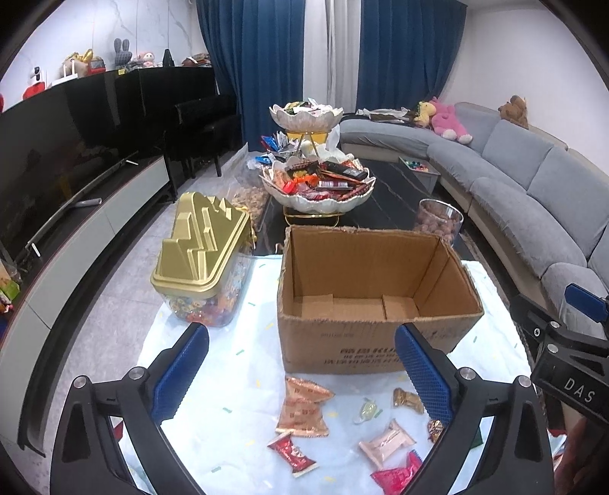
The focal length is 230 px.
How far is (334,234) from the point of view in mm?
317

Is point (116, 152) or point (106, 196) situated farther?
point (116, 152)

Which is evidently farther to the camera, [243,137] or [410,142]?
[243,137]

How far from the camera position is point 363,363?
0.271m

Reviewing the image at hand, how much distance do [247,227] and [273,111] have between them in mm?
317

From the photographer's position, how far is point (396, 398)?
26.4 cm

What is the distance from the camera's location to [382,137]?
1.616 metres

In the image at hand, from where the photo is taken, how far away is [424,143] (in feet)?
5.147

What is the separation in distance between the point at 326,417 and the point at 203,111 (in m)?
2.047

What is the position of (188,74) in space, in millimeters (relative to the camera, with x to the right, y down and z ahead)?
(-1064, -1739, 1496)

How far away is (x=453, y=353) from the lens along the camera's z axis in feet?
1.028

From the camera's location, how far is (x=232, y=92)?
205.9 centimetres

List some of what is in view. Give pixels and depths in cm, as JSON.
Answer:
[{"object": "snacks", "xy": [302, 409], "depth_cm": 24.1}, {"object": "open cardboard box", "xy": [342, 342], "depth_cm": 23.2}, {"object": "white cloth", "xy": [236, 365], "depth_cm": 31.6}]

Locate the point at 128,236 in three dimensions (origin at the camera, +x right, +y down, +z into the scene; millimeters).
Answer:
(-1066, -139, 1152)

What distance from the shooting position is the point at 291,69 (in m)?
1.831

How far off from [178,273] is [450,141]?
227.3 centimetres

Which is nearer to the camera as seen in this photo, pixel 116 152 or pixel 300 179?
pixel 300 179

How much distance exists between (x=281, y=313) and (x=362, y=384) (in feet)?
0.613
